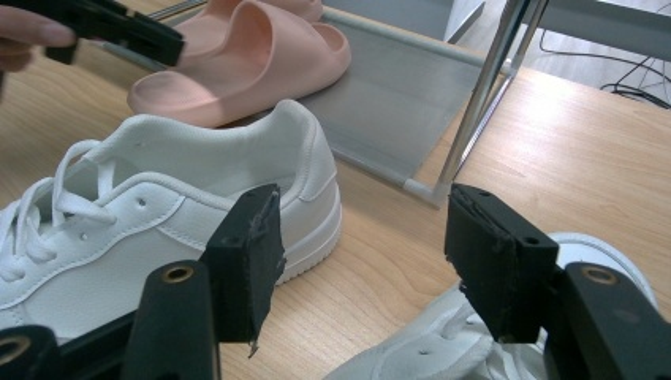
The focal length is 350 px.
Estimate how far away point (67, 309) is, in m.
0.160
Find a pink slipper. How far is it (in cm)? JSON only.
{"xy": [282, 57], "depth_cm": 33.4}
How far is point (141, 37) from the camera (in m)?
0.262
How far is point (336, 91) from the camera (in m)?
0.390
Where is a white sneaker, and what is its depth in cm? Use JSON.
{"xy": [124, 216], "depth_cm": 15.5}
